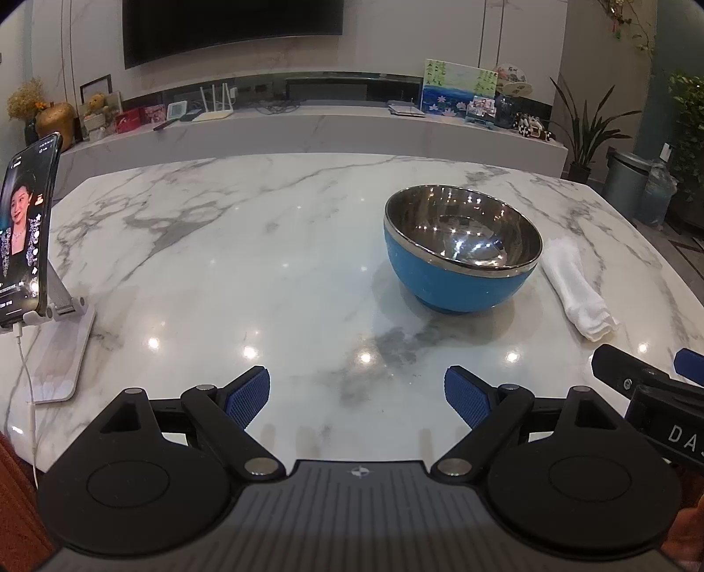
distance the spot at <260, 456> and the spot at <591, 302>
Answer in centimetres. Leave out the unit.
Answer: 30.1
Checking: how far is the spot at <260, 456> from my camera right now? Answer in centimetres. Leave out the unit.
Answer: 6.4
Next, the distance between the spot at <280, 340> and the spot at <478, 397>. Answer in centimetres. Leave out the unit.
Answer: 16.4
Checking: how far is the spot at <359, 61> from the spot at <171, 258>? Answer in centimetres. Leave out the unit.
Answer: 153.8
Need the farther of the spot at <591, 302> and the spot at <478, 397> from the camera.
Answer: spot at <591, 302>
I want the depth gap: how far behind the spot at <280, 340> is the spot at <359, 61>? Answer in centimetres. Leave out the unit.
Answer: 110.7
